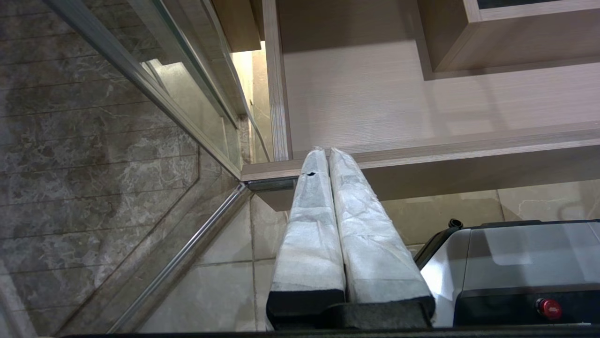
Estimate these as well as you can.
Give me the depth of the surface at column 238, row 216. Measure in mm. 591 millimetres.
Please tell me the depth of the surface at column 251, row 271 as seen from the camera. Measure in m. The camera is 0.559 metres from the surface at column 251, row 271.
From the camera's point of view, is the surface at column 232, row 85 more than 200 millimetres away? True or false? true
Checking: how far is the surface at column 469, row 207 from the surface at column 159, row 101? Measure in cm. Somewhere around 57.8 centimetres.
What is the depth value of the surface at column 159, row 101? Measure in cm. Approximately 27.5 centimetres.
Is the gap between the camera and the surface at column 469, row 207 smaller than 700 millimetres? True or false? true
